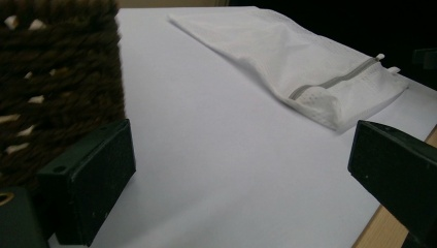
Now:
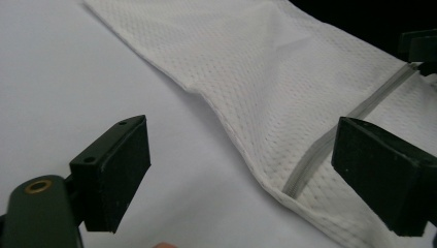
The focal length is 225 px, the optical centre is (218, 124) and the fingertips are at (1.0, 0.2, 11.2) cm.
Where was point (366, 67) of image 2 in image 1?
[345, 59]
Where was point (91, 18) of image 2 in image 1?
[175, 28]
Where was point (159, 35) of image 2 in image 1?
[215, 37]
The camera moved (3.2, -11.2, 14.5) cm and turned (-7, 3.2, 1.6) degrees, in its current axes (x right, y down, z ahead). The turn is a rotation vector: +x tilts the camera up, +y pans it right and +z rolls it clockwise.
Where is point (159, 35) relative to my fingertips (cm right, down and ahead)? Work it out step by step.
Match in image 1: (215, 37)
Lens distortion: small
Without the rotation = (215, 37) rotated by (7, -3.2, -1.6) degrees = (199, 4)
Parallax in x = 199 - 159 = 40 px
Pixels from centre = 199 - 218 = -19 px
Depth = (focal length * move right - pixels from centre * move ahead) / parallax = (225 * 3.2 - (-19) * 14.5) / 40 = (720 - (-275.5)) / 40 = 995.5 / 40 = 24.9 cm
Right of the camera = (x - centre x) * depth / focal length = (159 - 218) * 24.9 / 225 = -6.5 cm
Down from the camera = (y - centre y) * depth / focal length = (35 - 124) * 24.9 / 225 = -9.8 cm
From the fingertips = (right, down, depth) - fingertips = (-6.5, -9.8, 24.9) - (1.0, 0.2, 11.2) = (-7.5, -10.0, 13.7) cm
Between the fingers? no
